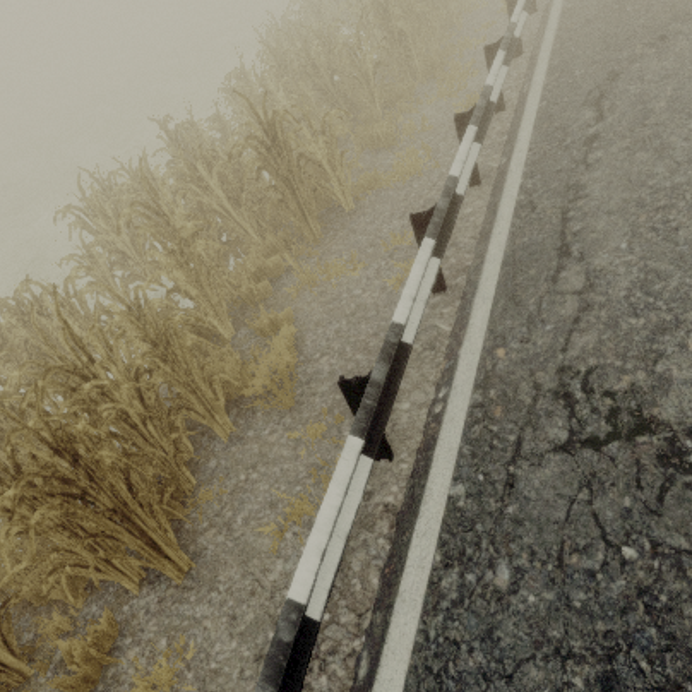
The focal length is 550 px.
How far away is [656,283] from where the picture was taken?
4.48 meters

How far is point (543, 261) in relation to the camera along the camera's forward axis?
17.0ft

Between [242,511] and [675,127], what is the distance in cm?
560

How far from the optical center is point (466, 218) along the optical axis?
6415 mm

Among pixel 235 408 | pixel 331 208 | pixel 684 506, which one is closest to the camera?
pixel 684 506

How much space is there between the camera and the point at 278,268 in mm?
6948

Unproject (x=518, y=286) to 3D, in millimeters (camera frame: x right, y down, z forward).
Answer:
(1473, -514, 5054)

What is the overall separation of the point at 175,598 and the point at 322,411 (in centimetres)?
191

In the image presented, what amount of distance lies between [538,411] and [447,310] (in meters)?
1.60

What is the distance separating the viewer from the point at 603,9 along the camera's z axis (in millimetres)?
9101

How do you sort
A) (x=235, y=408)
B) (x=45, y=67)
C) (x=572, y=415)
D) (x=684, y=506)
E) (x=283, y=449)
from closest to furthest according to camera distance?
(x=684, y=506) → (x=572, y=415) → (x=283, y=449) → (x=235, y=408) → (x=45, y=67)

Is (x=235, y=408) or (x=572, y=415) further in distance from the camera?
(x=235, y=408)

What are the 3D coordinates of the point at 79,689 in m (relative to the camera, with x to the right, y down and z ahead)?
(-1.87, 2.41, 3.59)

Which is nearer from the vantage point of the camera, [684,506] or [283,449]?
[684,506]

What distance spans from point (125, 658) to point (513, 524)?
9.37ft

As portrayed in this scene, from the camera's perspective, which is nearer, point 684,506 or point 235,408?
point 684,506

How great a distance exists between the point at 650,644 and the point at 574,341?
7.04ft

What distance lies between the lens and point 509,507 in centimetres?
354

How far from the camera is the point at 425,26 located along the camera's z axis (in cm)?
1093

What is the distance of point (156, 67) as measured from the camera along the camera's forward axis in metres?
30.5

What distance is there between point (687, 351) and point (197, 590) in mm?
3794
